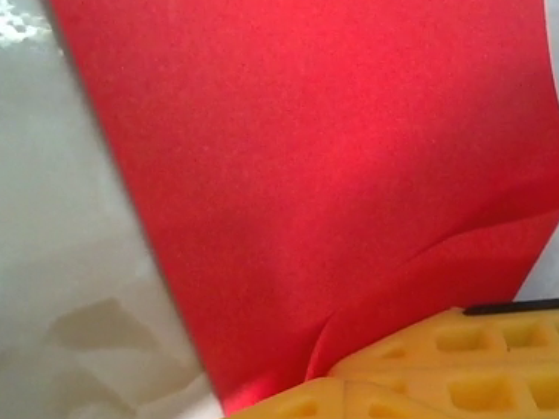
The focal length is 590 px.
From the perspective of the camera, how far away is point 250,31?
8.5cm

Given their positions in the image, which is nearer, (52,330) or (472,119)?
(52,330)

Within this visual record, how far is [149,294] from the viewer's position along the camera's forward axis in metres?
0.09

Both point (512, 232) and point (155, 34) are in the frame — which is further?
point (512, 232)

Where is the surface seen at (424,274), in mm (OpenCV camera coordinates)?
(30, 13, 119)

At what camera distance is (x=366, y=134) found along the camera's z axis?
0.10 metres

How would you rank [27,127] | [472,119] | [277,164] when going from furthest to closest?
1. [472,119]
2. [277,164]
3. [27,127]

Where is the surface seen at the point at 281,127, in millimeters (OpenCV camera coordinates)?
(0, -13, 92)

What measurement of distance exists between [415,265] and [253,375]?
0.130 feet

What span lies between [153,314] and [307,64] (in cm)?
4.5

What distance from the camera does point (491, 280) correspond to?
5.12 inches

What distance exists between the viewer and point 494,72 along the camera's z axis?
0.379ft

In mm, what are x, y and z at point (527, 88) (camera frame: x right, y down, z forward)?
(54, -26, 122)

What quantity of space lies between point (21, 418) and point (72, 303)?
17 mm

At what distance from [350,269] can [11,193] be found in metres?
0.06

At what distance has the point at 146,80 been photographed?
3.10 inches

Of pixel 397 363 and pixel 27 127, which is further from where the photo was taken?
pixel 397 363

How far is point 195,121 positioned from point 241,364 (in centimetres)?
4.3

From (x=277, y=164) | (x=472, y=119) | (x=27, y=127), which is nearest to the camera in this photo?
(x=27, y=127)

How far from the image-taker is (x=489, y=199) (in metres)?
0.12

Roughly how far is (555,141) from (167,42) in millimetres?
96

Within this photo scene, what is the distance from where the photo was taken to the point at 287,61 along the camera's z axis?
0.09 m

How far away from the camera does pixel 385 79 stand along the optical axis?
0.10m
